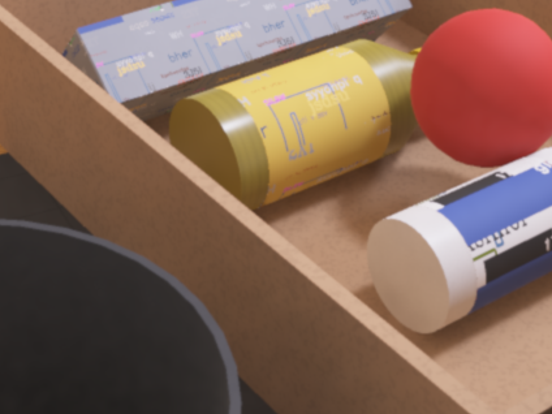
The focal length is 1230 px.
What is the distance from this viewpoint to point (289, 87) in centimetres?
54.9

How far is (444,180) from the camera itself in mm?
594

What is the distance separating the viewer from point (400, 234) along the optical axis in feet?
1.596

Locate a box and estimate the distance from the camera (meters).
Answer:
[238,30], 0.616 meters

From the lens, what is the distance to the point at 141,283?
0.390 m

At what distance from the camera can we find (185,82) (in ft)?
1.956

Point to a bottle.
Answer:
(500,232)

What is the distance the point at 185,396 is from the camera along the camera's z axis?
0.394 metres
